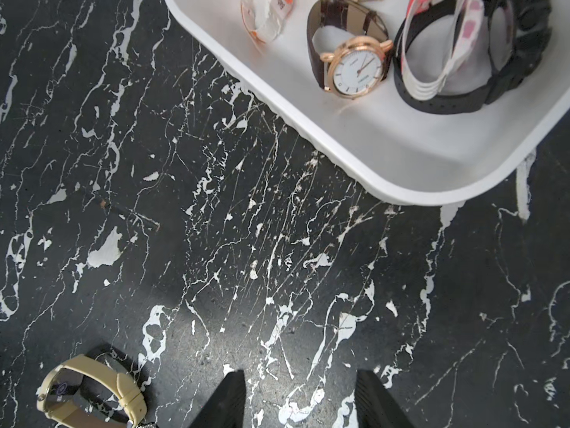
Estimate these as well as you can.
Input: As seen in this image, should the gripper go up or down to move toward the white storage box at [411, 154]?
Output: Up
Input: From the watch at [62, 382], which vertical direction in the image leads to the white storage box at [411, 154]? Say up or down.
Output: Up
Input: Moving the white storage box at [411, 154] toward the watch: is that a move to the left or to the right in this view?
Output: Left
